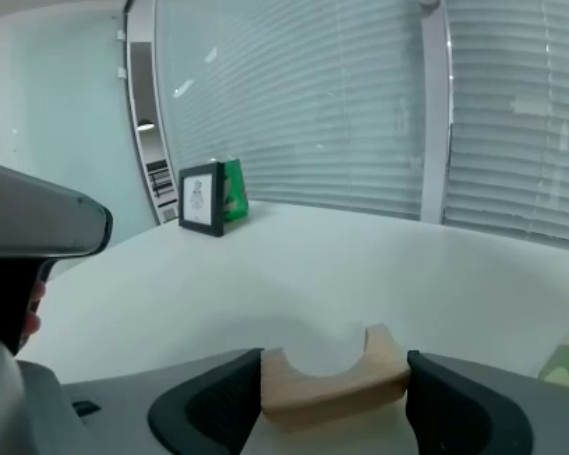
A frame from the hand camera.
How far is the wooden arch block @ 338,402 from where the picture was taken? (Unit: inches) 2.5 inches
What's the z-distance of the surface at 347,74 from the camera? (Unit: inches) 12.0 inches
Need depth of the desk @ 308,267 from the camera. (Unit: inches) 8.3 inches
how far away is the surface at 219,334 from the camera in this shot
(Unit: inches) 5.9 inches
